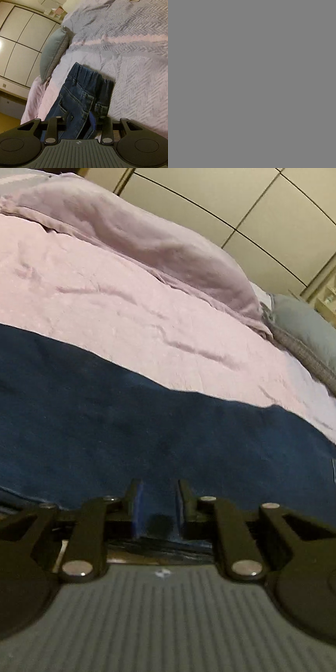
Query: What is the distance between the camera and the wardrobe near [14, 42]?
Result: 1402 millimeters
Query: Please tell me the depth of point [125, 39] as seen from the camera.
Result: 184 millimeters
Query: is the gathered elastic waistband near [92, 76] behind point [18, 127] depth-wise
Reply YES or NO.
Result: YES
Query: Quick one: depth of point [115, 60]?
Result: 192 millimeters
Query: Depth to point [103, 42], please.
Result: 252 millimeters
Query: At what distance from the camera does point [58, 21] appear?
Result: 1564 millimeters
Query: Between point [97, 20] and point [118, 87], which is nearer the lens?
Result: point [118, 87]
